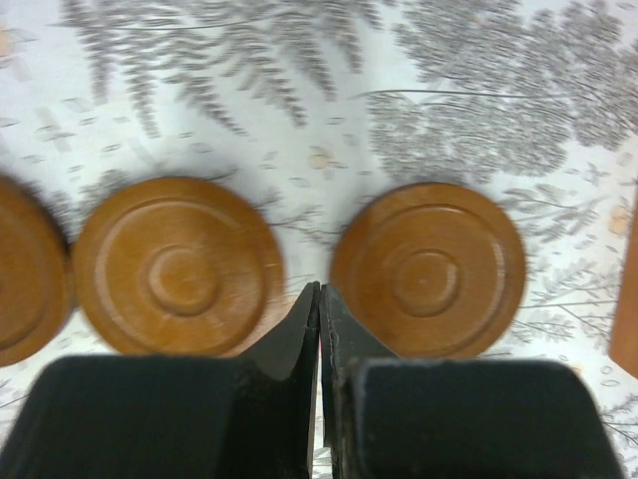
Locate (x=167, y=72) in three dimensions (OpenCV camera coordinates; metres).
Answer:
(-0.073, -0.081, 0.182)

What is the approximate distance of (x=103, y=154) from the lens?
7.51 inches

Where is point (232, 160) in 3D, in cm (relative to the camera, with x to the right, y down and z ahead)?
(-4.5, -4.2, 19.6)

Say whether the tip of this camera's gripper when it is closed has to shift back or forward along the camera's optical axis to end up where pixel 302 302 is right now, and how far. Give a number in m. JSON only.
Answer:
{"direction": "back", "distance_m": 0.029}

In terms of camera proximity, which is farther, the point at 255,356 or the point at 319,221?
the point at 319,221

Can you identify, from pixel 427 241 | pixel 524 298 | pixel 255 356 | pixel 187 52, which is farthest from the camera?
pixel 524 298

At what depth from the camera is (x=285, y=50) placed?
0.18 metres

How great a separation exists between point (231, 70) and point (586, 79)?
17.8 cm

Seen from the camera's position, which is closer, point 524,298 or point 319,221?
point 319,221

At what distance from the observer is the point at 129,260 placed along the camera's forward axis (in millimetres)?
198

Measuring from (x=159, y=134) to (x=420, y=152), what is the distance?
13.1 cm

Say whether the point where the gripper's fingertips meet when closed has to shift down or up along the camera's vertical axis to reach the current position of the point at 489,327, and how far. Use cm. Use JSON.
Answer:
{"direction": "down", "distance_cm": 2.9}

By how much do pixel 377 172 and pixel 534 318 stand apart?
133 millimetres

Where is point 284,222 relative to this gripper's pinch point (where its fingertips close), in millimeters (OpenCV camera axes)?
(-19, -30, 57)

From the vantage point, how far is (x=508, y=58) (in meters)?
0.19

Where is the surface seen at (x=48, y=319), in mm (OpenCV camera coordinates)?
(-144, 40, 203)

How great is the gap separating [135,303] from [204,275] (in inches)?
1.57

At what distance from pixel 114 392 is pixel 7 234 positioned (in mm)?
210

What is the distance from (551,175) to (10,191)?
0.900ft

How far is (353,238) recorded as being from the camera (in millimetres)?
201

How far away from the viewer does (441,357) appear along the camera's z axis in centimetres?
22.3

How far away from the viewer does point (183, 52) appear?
18.1cm

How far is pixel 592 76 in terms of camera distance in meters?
0.20

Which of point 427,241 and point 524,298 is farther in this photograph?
point 524,298

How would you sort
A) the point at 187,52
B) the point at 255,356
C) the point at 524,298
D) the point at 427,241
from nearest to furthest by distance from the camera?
the point at 255,356, the point at 187,52, the point at 427,241, the point at 524,298

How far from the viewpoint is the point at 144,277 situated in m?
0.20

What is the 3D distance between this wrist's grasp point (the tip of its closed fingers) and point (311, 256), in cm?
6.5
